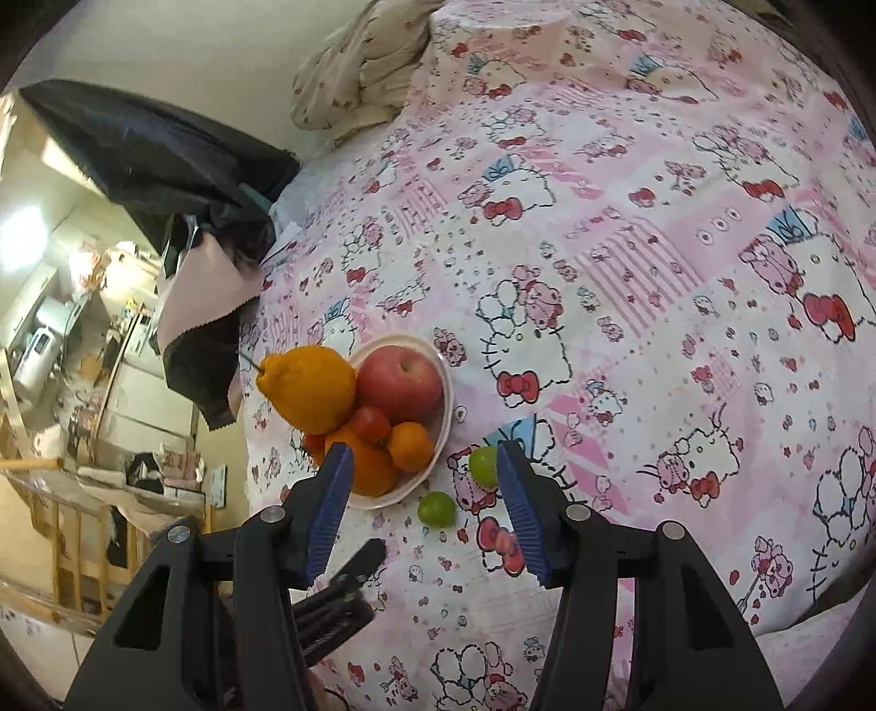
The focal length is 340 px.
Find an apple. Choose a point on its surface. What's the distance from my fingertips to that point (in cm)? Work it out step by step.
Where the fingertips would meet: at (427, 456), depth ≈ 12.9 cm
Apple: at (399, 381), depth ≈ 29.8 cm
Ahead = object depth - fingertip depth = 29.8 - 12.9 = 16.9 cm
Right of the fingertips ≈ -2.3 cm
Down from the fingertips ≈ -2.1 cm
Total distance = √(ahead² + right² + down²) = √(16.9² + (-2.3)² + (-2.1)²) = 17.2 cm
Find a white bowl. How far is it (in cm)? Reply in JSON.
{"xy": [439, 425], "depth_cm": 31.5}
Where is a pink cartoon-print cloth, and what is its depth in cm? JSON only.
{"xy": [616, 205], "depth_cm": 27.2}
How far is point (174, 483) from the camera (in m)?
1.743
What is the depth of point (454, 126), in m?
0.530
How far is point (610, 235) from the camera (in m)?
0.267
